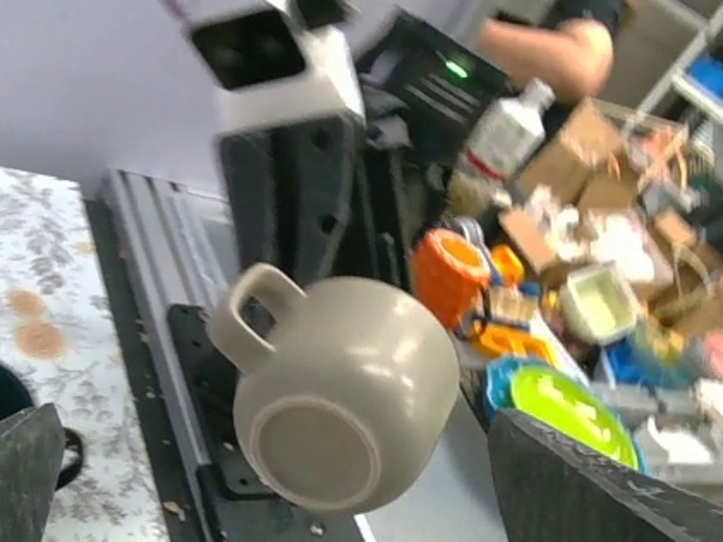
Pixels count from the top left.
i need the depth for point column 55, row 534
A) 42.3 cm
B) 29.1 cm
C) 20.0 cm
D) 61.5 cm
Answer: A
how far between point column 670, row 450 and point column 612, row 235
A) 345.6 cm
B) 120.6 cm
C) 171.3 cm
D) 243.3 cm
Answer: D
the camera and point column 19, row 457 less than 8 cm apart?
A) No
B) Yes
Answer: A
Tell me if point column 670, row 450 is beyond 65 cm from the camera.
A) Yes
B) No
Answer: A
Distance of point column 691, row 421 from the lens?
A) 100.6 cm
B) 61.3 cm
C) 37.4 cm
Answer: A
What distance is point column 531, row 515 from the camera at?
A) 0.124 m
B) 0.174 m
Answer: A
